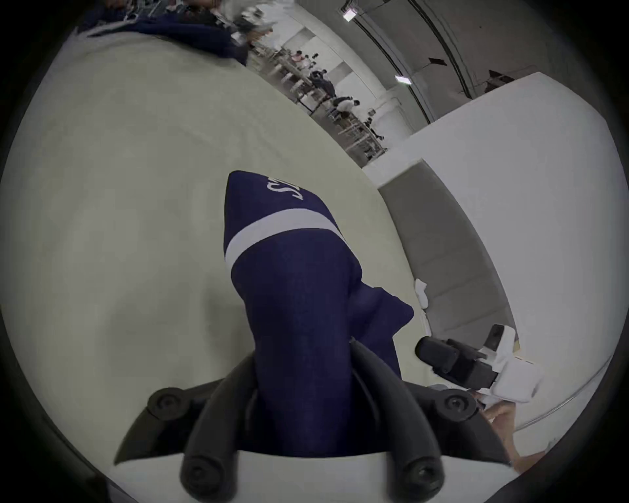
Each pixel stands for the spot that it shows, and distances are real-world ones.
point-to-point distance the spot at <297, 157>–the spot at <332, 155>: 323 millimeters
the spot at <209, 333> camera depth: 127 millimeters
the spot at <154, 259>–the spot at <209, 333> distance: 76 millimeters
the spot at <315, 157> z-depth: 493 millimeters
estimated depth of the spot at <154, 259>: 114 millimeters
